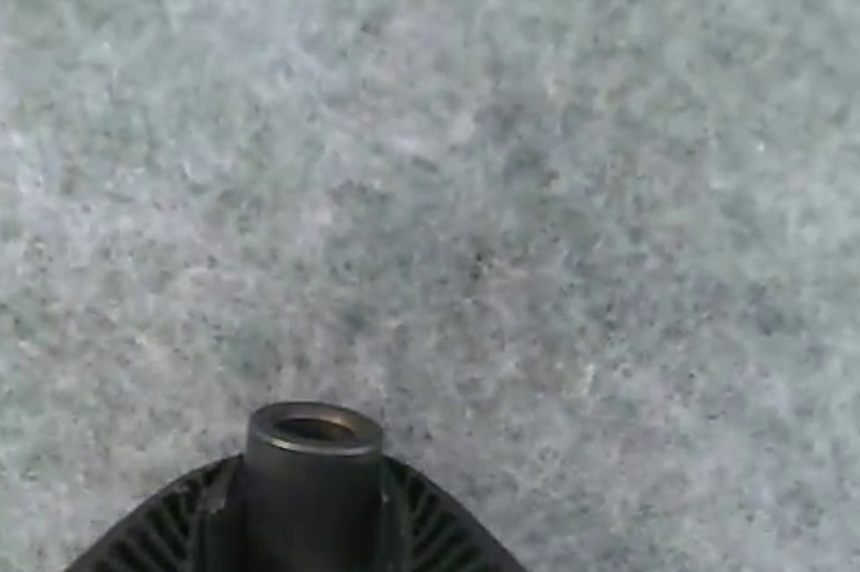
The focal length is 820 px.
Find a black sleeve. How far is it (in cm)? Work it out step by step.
Location: (299, 541)
Opposite edges: (237, 541), (379, 541)
Span in pixels = 379 − 237 = 142 px
True span ≈ 1.9 cm
Distance = focal length × true span ÷ span in pixels = 820 × 1.9 ÷ 142 = 11.0 cm
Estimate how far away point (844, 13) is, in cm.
12.2
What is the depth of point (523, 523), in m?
0.127
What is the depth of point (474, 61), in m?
0.118
